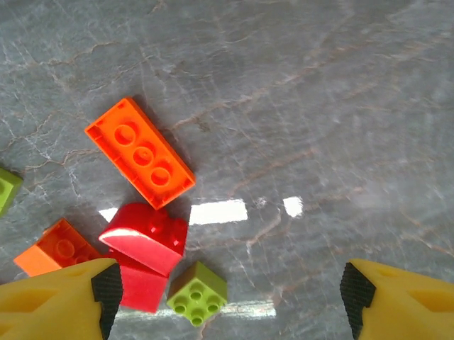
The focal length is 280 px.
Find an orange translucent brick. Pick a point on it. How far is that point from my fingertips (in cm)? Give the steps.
Where the fingertips would meet: pixel (231, 271), depth ≈ 9.3 cm
Orange translucent brick: pixel (123, 132), depth ≈ 16.2 cm
Forward = object depth - fingertip depth = 16.2 - 9.3 = 6.9 cm
Right of the fingertips ≈ -6.3 cm
Down from the fingertips ≈ -5.6 cm
Distance = √(forward² + right² + down²) = √(6.9² + (-6.3)² + (-5.6)²) = 10.9 cm
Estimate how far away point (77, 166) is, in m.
0.177
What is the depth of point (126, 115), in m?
0.158
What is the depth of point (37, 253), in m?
0.161
